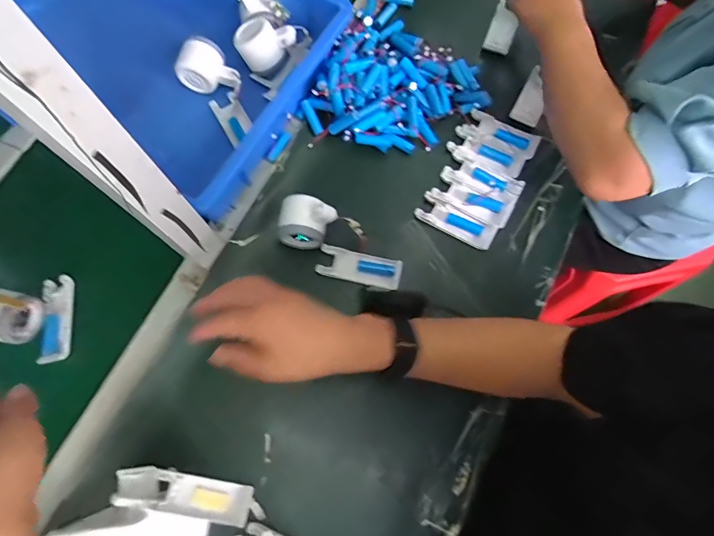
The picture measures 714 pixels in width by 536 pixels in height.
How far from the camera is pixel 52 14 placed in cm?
66.1

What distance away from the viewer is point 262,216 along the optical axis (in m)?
0.555

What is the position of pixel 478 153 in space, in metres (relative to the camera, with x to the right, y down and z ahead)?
(0.173, -0.163, 0.584)

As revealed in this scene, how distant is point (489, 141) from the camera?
1.931 feet

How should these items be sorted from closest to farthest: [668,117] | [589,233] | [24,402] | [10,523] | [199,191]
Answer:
[10,523] → [24,402] → [668,117] → [199,191] → [589,233]

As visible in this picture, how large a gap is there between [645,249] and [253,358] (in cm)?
68.8

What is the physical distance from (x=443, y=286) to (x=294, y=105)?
13.18 inches

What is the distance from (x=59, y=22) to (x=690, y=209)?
99.8 cm

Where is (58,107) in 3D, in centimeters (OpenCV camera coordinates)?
(-18.3, -9.9, 25.1)

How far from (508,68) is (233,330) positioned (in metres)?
0.597

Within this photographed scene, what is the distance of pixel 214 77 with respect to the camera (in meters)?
0.595

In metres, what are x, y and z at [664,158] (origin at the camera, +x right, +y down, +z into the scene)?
(0.328, -0.117, 0.437)

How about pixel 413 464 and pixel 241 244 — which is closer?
pixel 413 464

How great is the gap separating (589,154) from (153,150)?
1.854ft

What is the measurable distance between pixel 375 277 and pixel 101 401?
1.169ft

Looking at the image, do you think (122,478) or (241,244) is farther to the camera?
(241,244)

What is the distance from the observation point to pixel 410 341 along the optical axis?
0.381 m

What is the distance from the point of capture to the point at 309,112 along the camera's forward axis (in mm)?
592

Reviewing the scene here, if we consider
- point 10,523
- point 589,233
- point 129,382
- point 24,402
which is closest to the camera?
point 10,523

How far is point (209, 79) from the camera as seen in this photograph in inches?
23.28

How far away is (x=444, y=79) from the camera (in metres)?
0.600

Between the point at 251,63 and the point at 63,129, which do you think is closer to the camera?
the point at 63,129

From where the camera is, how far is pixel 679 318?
1.052ft
